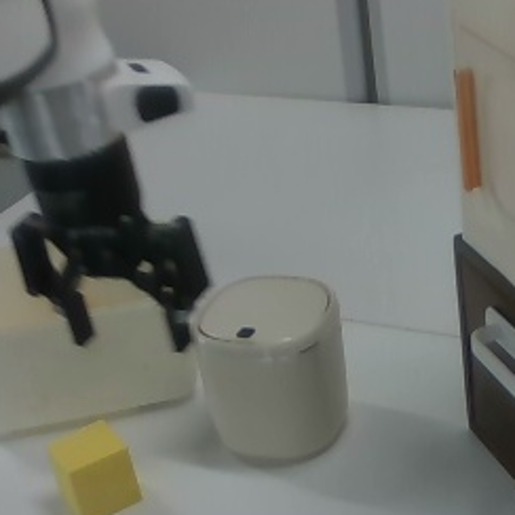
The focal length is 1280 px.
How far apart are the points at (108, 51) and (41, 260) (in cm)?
18.2
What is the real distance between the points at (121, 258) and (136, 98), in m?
0.116
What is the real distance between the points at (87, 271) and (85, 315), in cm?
5.9
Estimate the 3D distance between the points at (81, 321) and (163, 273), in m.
0.091
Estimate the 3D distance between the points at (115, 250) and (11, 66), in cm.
18.0
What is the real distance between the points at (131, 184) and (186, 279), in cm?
7.6
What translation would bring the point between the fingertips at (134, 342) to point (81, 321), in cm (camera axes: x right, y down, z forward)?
-4.1, -1.6, 0.5
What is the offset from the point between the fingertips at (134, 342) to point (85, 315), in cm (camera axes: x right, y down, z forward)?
-3.9, -2.2, 1.0
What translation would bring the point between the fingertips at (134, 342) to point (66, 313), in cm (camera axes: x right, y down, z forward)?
-5.0, -2.2, -0.7
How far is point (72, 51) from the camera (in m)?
0.824
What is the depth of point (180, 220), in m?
0.904
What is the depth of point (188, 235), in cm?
90.9
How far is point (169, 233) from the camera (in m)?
0.892
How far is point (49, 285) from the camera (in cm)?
97.0
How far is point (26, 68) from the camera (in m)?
0.772
